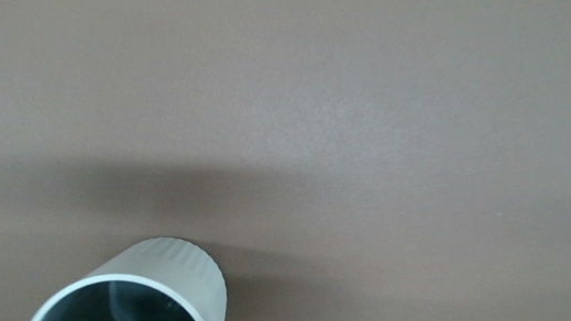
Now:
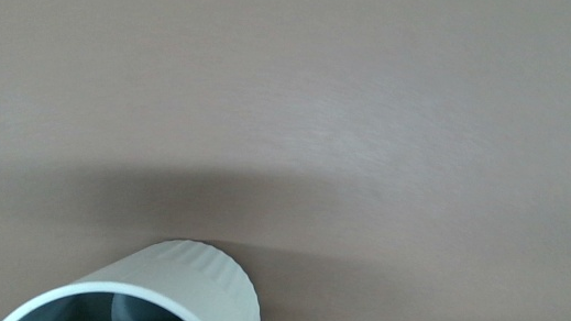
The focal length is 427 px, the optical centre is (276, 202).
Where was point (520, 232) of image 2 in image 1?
[415, 211]
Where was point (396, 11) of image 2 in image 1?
[312, 33]
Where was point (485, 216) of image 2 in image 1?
[386, 198]
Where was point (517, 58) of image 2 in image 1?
[409, 71]
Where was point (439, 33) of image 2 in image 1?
[347, 51]
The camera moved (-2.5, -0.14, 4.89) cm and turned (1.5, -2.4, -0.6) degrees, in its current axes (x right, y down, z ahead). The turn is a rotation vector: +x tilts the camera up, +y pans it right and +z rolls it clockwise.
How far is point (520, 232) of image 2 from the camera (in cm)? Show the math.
Match in image 1: (415, 211)
Lens distortion: small
Corrected for the turn = (415, 211) rotated by (-1.5, 2.4, 0.6) degrees = (435, 224)
Disparity in x = 435 - 520 = -85 px
Pixels from centre = 435 - 276 = 159 px
Depth = (focal length · move right - pixels from centre · move ahead) / disparity = (427 · (-2.5) - 159 · 4.89) / (-85) = (-1067.5 - 777.51) / (-85) = -1845.01 / (-85) = 21.7 cm
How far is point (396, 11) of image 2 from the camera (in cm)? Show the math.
Match in image 1: (312, 33)
Lens distortion: small
Corrected for the turn = (312, 33) rotated by (-1.5, 2.4, 0.6) degrees = (331, 46)
Disparity in x = 331 - 396 = -65 px
Pixels from centre = 331 - 276 = 55 px
Depth = (focal length · move right - pixels from centre · move ahead) / disparity = (427 · (-2.5) - 55 · 4.89) / (-65) = (-1067.5 - 268.95) / (-65) = -1336.45 / (-65) = 20.6 cm
